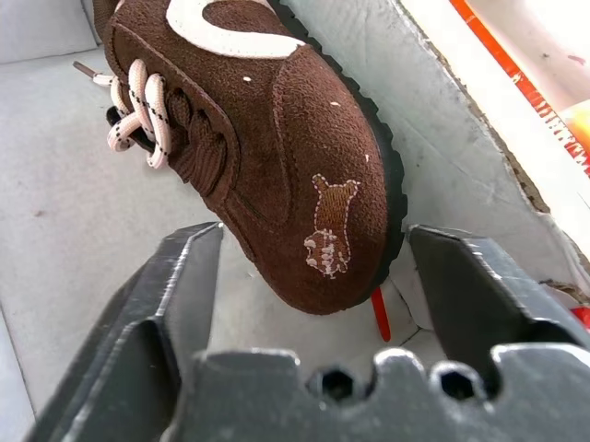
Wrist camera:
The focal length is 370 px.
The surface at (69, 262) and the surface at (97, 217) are 27 millimeters apart.
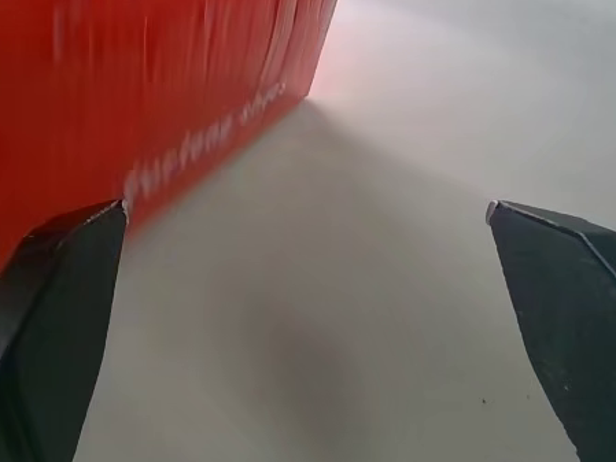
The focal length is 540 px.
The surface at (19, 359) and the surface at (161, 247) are 94 millimeters apart.
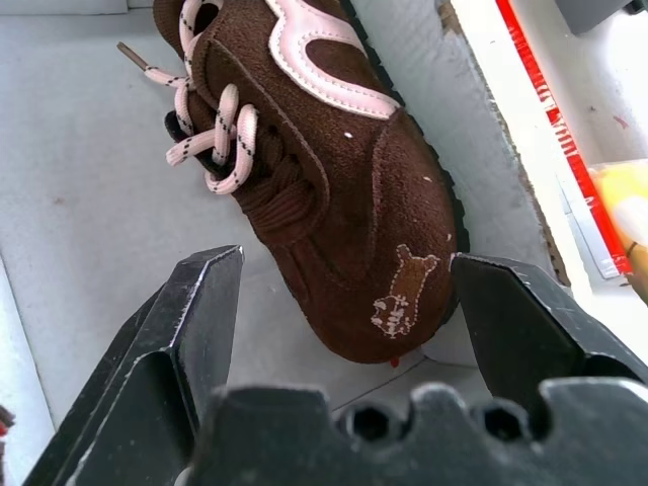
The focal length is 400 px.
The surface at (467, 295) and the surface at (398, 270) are 18 millimeters apart.
